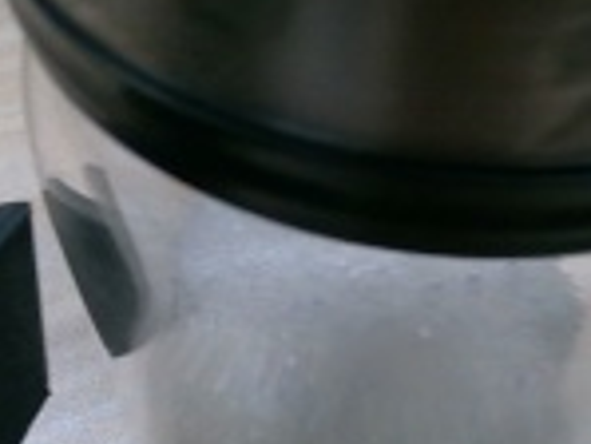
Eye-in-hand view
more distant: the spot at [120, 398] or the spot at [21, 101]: spot at [21, 101]
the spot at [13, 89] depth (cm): 18
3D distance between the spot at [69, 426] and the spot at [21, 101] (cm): 7
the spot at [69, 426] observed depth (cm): 14
